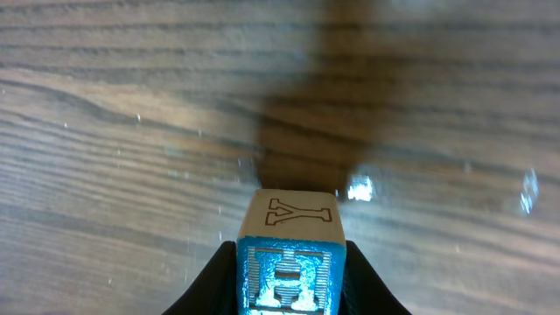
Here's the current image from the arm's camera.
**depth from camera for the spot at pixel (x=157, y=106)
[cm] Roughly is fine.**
10 centimeters

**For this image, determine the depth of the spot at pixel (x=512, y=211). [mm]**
98 millimeters

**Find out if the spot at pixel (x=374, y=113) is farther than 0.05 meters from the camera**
Yes

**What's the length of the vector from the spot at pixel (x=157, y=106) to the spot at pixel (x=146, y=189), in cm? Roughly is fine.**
4 centimeters

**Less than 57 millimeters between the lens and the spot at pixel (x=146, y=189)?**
No

